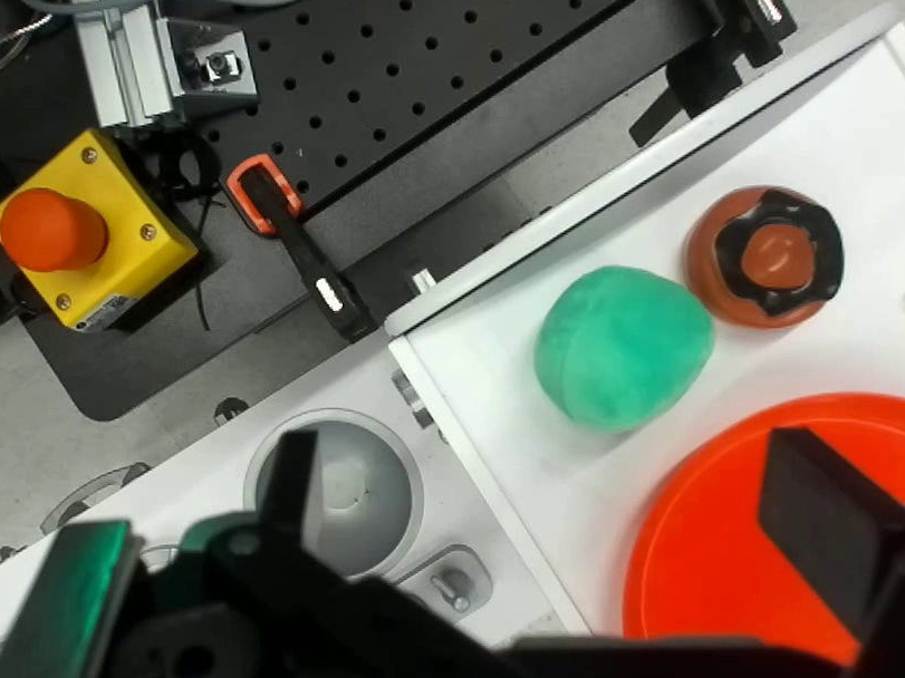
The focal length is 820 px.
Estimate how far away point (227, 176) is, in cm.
45.7
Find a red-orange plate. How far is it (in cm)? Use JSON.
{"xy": [713, 581], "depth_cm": 35.5}
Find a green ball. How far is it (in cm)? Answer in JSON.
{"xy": [628, 336], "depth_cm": 29.8}
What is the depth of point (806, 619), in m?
0.353
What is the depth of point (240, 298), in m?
0.470
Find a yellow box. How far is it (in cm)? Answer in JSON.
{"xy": [88, 294], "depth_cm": 41.4}
